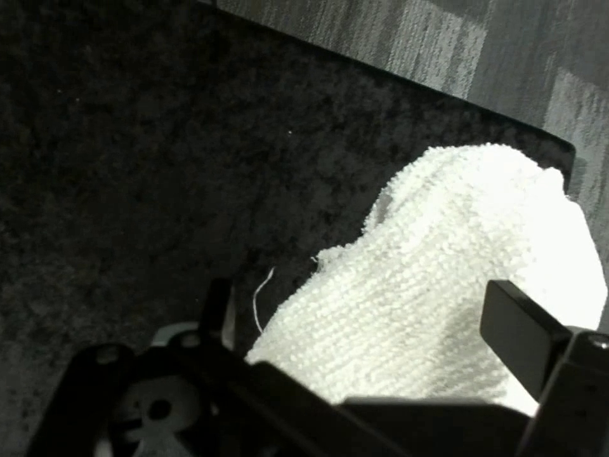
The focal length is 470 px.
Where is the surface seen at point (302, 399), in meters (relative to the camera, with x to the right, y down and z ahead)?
(0.000, 0.032, 0.087)

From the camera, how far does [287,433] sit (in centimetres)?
7.9

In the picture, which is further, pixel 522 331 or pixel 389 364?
pixel 389 364

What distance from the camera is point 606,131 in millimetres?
1568

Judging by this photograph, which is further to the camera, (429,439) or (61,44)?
(61,44)

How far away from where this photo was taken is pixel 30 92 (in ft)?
0.66

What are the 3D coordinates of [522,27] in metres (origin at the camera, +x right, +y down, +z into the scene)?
(0.652, -0.604, 1.454)

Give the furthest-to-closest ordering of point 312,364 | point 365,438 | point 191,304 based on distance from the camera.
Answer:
point 191,304 > point 312,364 > point 365,438

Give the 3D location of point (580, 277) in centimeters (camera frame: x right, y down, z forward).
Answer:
(10.6, 1.9, 18.7)

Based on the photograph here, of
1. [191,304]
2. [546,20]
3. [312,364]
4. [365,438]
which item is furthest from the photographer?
[546,20]

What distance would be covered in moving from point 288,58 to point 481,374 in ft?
0.56

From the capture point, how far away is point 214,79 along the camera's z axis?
226 mm

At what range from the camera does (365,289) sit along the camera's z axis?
0.639 feet

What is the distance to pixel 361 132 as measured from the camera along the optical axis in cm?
24.8

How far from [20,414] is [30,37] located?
0.17 m

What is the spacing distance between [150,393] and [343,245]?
151 mm

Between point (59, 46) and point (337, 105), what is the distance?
0.14 metres

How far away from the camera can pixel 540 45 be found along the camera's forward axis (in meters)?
1.48

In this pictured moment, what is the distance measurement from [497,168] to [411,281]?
5.7cm

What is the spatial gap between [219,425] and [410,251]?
11.4 centimetres

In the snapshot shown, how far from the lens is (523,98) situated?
1.47m

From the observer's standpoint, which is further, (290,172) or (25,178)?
(290,172)

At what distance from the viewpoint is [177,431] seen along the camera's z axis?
0.365ft
